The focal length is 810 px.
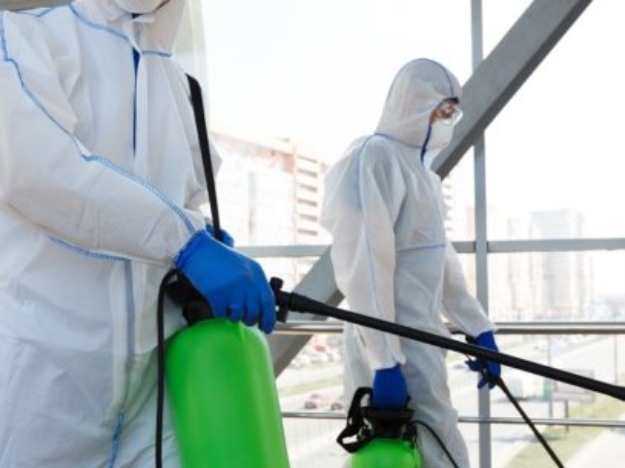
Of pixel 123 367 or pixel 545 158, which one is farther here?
pixel 545 158

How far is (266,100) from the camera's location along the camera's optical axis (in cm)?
333

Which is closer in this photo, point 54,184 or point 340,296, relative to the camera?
point 54,184

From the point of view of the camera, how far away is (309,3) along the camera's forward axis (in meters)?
3.33

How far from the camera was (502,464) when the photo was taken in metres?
3.06

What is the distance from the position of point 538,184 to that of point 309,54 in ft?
3.41

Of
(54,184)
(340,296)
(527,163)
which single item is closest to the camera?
(54,184)

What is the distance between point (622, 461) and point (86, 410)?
257cm

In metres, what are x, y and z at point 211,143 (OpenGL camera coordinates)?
(-0.16, 0.14, -1.26)

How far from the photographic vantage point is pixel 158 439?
3.21ft

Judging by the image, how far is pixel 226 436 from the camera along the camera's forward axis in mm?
955

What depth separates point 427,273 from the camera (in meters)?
2.00

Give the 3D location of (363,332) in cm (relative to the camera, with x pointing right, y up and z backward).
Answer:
(12, -23, -187)

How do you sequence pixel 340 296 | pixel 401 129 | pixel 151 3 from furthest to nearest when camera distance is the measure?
pixel 340 296 → pixel 401 129 → pixel 151 3

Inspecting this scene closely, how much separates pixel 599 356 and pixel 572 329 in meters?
0.90

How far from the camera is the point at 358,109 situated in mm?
3281

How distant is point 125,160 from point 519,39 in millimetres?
1923

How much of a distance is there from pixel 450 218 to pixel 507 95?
598 millimetres

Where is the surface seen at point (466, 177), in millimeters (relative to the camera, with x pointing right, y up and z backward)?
(585, 215, -3128)

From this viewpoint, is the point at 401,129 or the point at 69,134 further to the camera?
the point at 401,129

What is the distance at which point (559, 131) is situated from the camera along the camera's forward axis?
311 cm

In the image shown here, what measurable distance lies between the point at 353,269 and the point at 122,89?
89 centimetres

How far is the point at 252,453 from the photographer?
37.7 inches
